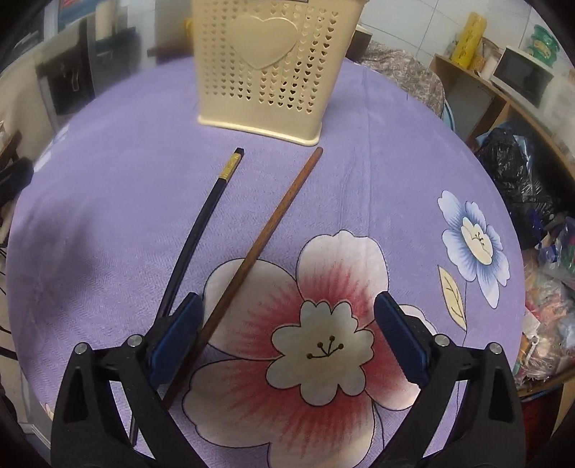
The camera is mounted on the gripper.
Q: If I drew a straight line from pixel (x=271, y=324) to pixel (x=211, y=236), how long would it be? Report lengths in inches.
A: Estimated: 2.6 in.
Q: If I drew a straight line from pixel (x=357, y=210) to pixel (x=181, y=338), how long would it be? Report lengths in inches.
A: Estimated: 5.9 in.
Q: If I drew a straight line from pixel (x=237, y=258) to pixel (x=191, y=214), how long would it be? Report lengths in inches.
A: Estimated: 1.9 in.
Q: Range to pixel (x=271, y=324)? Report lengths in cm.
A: About 11.5 cm from the camera.
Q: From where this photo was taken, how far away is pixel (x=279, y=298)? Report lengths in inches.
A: That's 4.9 in.
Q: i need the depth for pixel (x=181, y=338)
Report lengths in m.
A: The depth is 0.082 m.
